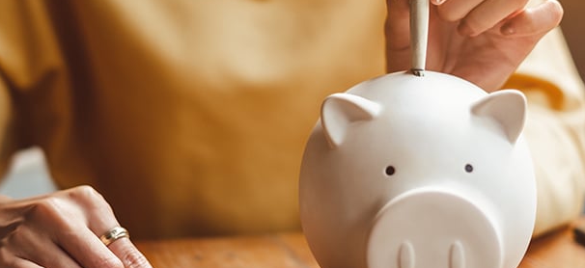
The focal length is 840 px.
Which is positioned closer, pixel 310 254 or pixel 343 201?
pixel 343 201

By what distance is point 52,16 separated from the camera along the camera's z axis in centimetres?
124

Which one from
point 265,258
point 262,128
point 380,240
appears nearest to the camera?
point 380,240

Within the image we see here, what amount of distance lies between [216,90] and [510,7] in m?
0.56

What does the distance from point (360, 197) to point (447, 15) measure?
235 millimetres

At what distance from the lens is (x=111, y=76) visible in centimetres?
121

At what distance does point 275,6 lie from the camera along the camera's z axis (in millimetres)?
1245

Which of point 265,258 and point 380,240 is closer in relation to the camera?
point 380,240

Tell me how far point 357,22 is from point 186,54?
26cm

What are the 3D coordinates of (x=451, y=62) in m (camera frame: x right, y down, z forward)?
(0.16, -0.07, 0.84)

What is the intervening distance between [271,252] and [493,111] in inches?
17.6

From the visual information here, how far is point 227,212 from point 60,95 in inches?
12.2

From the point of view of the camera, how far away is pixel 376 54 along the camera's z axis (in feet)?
4.11

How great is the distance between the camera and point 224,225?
1.25m

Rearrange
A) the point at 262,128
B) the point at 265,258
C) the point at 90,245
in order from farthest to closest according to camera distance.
the point at 262,128, the point at 265,258, the point at 90,245

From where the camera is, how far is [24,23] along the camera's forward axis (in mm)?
1211

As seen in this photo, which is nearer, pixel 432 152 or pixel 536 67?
pixel 432 152

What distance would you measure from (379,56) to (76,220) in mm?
636

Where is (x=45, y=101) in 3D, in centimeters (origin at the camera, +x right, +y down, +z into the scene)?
(-37, -5, 127)

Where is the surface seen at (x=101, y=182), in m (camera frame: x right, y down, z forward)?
(-0.30, 0.08, 1.31)

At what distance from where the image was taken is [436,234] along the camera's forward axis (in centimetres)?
58

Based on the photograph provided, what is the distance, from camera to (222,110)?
3.97ft

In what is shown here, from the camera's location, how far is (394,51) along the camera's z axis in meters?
0.82
